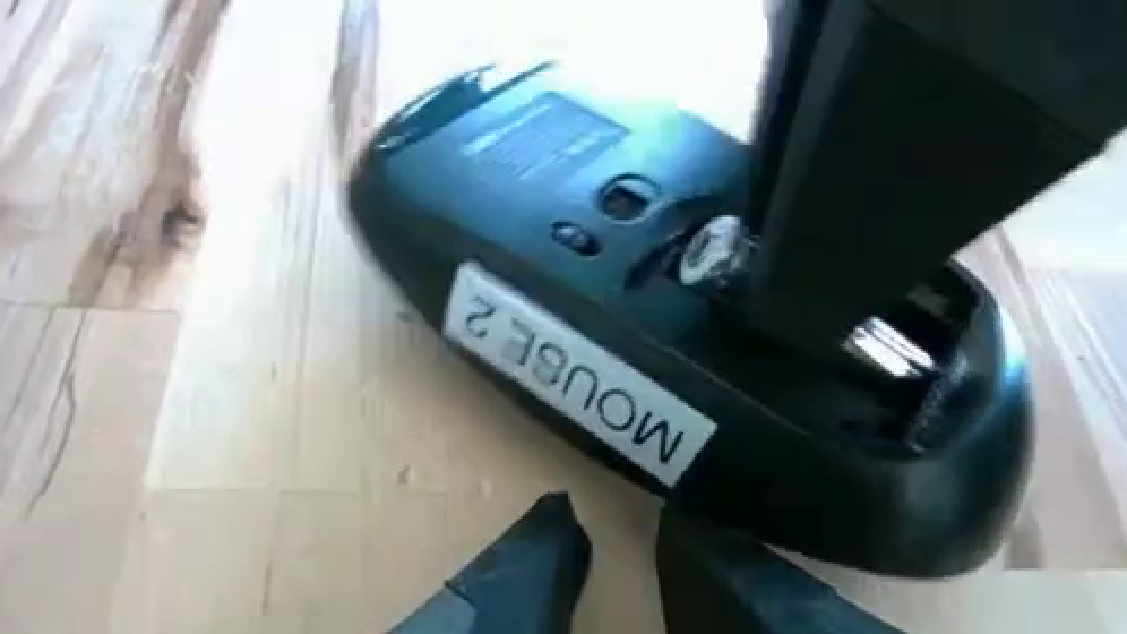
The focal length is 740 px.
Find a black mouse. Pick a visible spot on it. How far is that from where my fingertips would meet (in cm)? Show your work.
Where the fingertips would meet: pixel (606, 542), depth ≈ 11.0 cm
Black mouse: pixel (680, 420), depth ≈ 9.4 cm
Ahead = object depth - fingertip depth = 9.4 - 11.0 = -1.6 cm
Right of the fingertips ≈ 0.8 cm
Down from the fingertips ≈ -1.8 cm
Total distance = sqrt(ahead^2 + right^2 + down^2) = sqrt((-1.6)^2 + 0.8^2 + (-1.8)^2) = 2.5 cm
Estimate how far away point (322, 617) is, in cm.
9.5
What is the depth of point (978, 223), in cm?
7.2
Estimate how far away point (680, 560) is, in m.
0.09
